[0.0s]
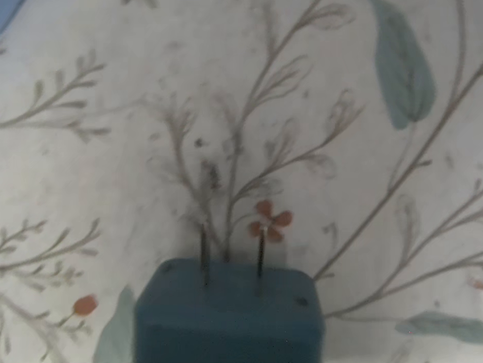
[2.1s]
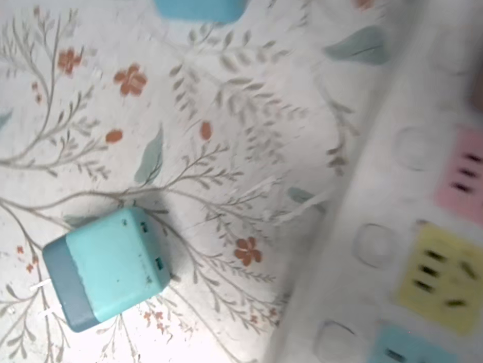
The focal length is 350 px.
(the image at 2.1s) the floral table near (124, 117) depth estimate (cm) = 18.3
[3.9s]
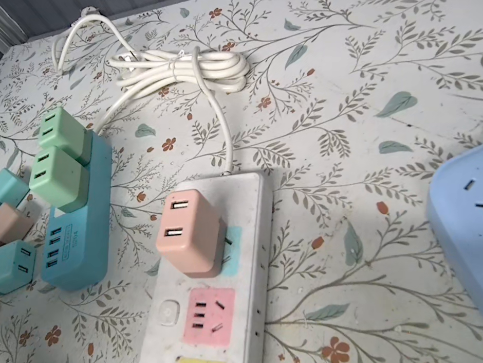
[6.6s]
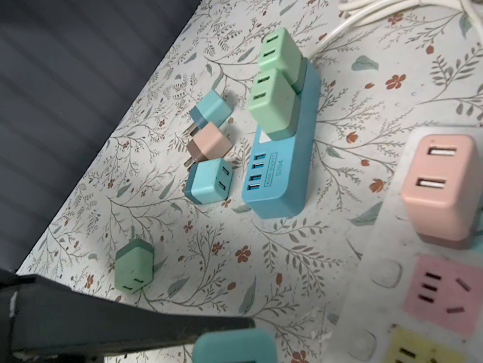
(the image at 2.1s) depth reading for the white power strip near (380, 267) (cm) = 14.6
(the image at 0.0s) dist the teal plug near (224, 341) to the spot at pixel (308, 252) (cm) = 4.0
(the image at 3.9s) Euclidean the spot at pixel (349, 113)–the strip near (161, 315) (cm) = 21.2
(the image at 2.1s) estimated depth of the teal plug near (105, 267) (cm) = 15.1
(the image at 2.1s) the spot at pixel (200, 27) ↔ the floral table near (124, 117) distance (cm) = 6.1
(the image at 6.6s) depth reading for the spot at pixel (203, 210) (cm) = 39.1
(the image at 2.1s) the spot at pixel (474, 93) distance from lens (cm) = 14.9
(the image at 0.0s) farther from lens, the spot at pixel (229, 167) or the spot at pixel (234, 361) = spot at pixel (229, 167)
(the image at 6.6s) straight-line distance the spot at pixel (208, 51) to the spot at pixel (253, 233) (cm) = 36.7
